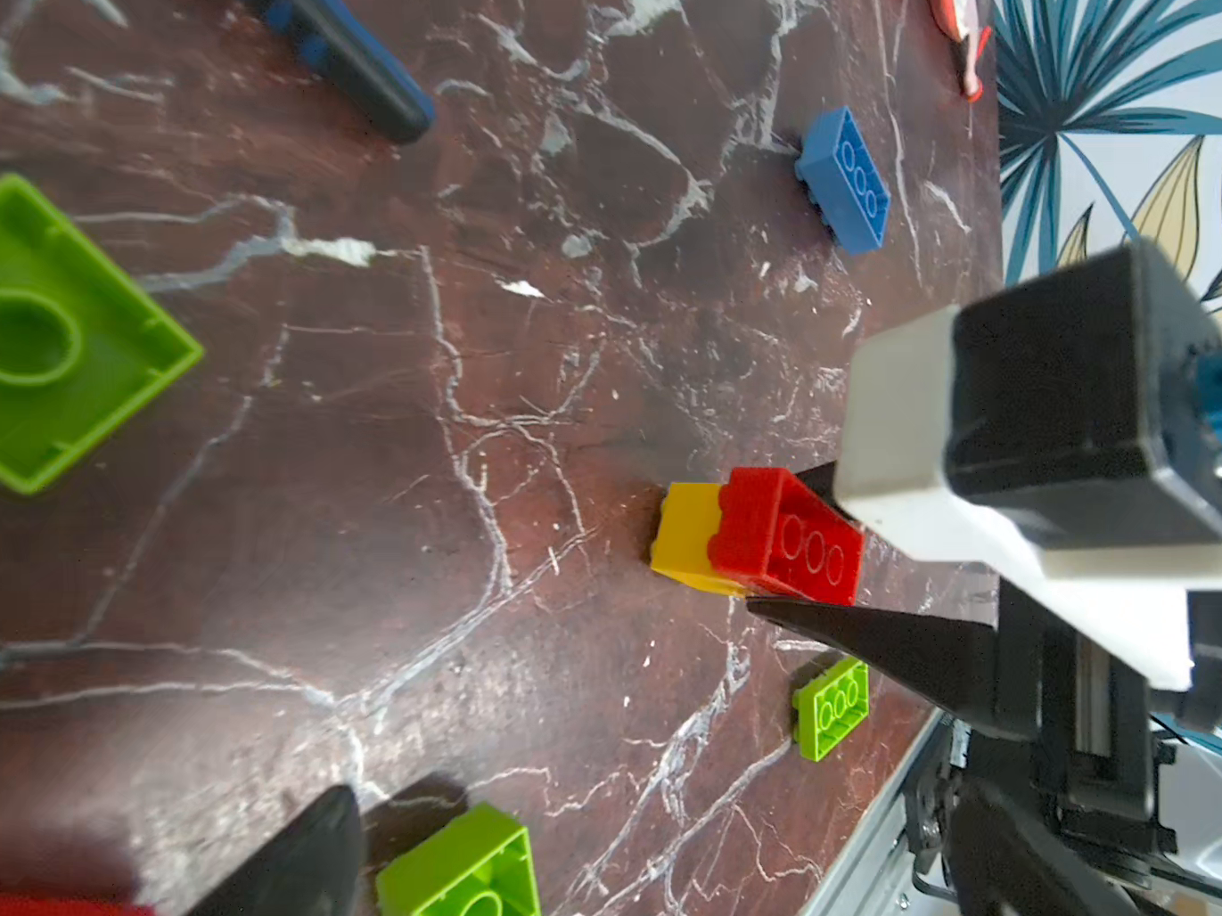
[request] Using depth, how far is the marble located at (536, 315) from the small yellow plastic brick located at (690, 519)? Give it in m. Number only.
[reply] 0.084
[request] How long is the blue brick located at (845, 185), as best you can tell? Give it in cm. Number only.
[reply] 7.0
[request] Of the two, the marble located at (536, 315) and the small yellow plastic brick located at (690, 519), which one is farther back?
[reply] small yellow plastic brick
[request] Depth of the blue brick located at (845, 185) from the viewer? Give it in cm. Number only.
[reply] 30.1
